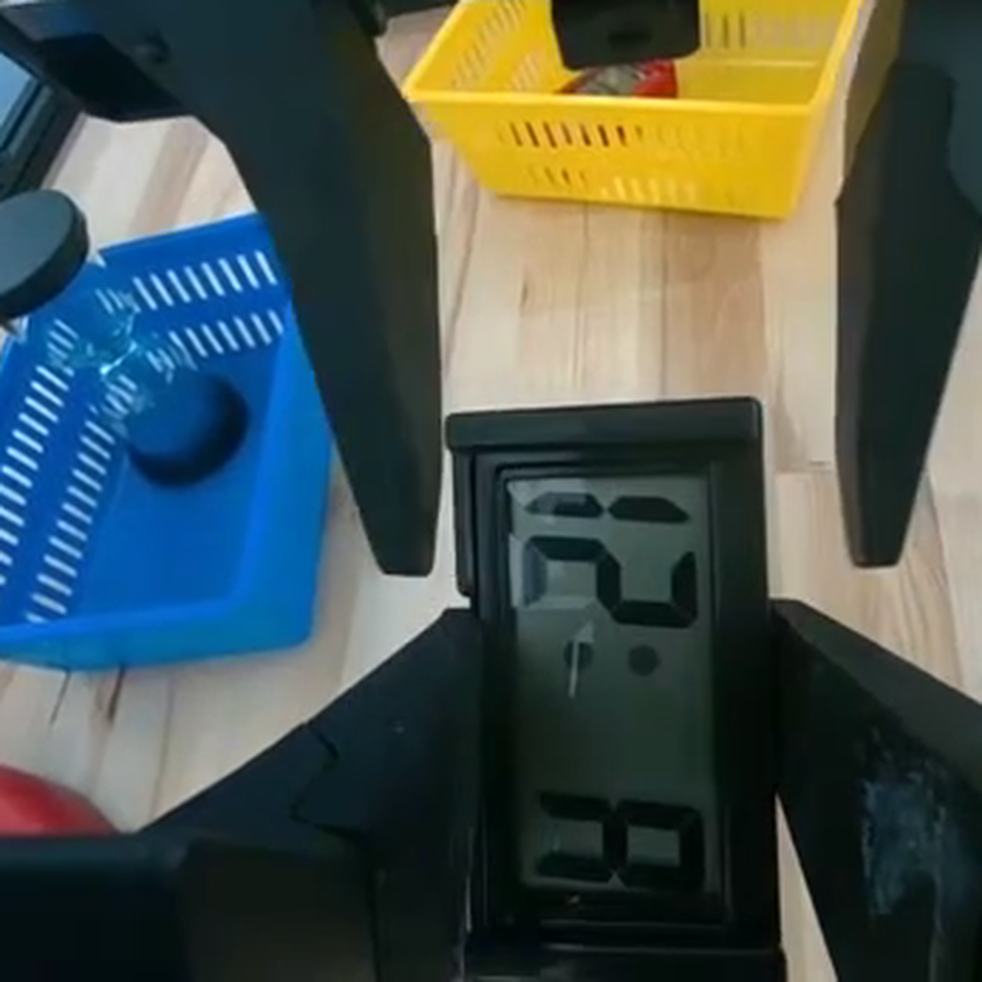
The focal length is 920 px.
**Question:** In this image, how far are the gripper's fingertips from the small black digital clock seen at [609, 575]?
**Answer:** 0.013 meters

